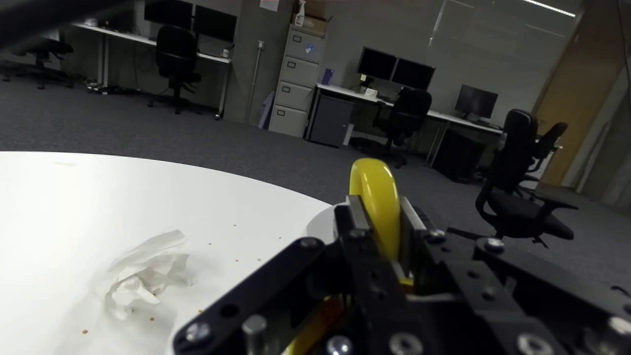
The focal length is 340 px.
Operator: Confirm or deny: the white tissue at pixel (150,267) is wider than 90 millimeters. Reply YES or NO.
Robot: NO
Operator: From this vantage point, how far off is the white tissue at pixel (150,267)? (in millimetres) Tell me briefly.
Robot: Estimated at 396 millimeters.
Operator: How long would a straight line from the curved yellow handle at pixel (373,185) to the white tissue at pixel (150,267) be? (in millimetres) Tell me briefly.
Robot: Estimated: 340 millimeters.
Operator: I want to know how far the curved yellow handle at pixel (373,185) is from the camera. (in millimetres) Tell me briefly.
Robot: Depth: 157 millimeters.
